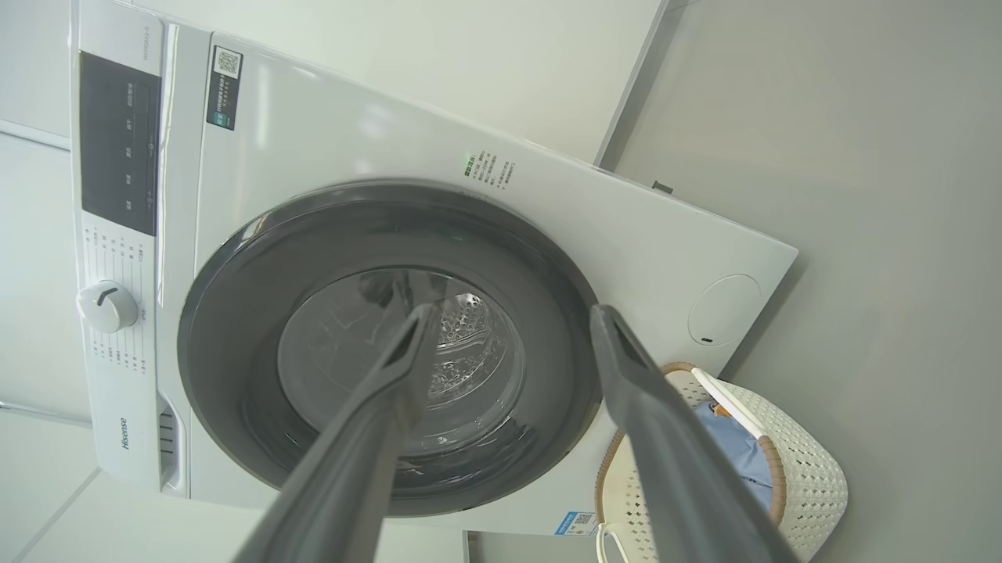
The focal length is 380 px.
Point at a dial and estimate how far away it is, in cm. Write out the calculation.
Pixel: (106, 306)
Opposite edges: (82, 316), (132, 297)
Span in pixels = √((132 - 82)² + (316 - 297)²) = 53 px
Physical span ≈ 5.5 cm
Distance from the camera = focal length · physical span / span in pixels = 380 · 5.5 / 53 = 39.4 cm
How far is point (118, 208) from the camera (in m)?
0.340
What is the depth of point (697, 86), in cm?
76.8
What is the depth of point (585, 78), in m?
0.923
